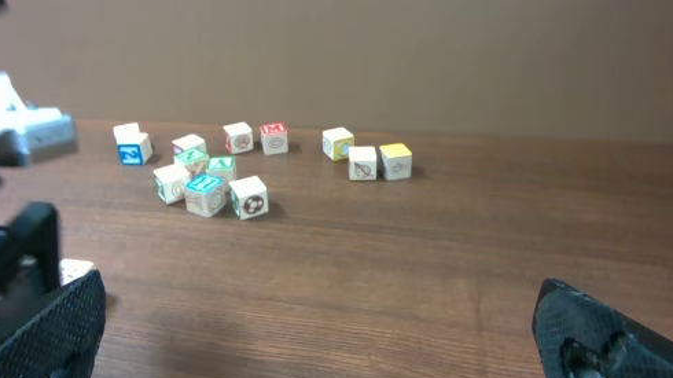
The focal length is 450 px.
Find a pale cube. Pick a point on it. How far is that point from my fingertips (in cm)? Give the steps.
Where the fingertips would meet: at (318, 300), depth ≈ 9.5 cm
Pale cube: at (173, 178), depth ≈ 46.9 cm
Forward = object depth − fingertip depth = 46.9 − 9.5 = 37.4 cm
Right of the fingertips ≈ -15.3 cm
Down from the fingertips ≈ 0.9 cm
Distance = √(forward² + right² + down²) = √(37.4² + (-15.3)² + 0.9²) = 40.4 cm
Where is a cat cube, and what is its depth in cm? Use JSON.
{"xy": [338, 139], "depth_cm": 54.5}
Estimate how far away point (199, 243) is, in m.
0.413
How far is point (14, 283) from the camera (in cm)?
21.1
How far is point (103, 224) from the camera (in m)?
0.443
